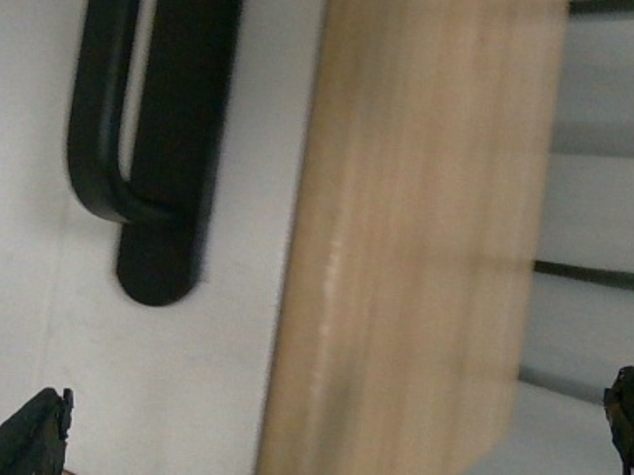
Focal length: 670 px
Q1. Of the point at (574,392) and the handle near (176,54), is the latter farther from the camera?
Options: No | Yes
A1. No

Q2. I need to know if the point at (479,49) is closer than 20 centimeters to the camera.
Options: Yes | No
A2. No

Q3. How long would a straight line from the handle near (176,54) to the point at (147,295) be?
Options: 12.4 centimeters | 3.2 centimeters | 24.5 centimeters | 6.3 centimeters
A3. 6.3 centimeters

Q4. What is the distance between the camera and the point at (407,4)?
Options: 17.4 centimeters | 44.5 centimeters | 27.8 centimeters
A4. 17.4 centimeters

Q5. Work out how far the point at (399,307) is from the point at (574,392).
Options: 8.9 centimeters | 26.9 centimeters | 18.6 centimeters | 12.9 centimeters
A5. 26.9 centimeters

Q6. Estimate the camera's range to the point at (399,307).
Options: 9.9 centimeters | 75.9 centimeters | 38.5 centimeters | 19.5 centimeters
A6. 19.5 centimeters

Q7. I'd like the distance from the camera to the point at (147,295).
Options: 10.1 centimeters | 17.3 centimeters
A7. 17.3 centimeters

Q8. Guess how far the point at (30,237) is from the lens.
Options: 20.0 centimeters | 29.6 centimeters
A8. 20.0 centimeters

